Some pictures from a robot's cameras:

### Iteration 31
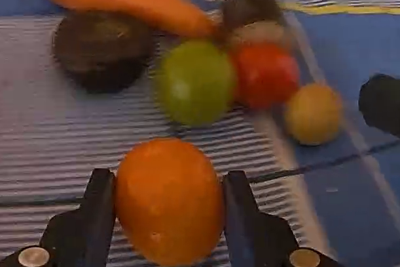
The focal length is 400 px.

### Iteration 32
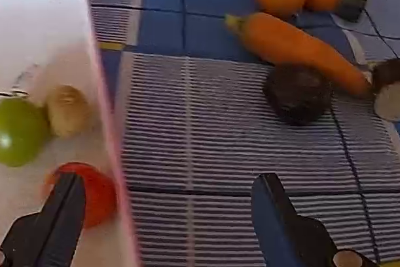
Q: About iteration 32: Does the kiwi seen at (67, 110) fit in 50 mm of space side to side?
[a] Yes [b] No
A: a
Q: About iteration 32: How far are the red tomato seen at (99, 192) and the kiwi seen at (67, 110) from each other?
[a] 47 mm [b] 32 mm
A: a
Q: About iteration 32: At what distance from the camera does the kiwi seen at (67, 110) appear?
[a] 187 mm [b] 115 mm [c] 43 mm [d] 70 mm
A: a
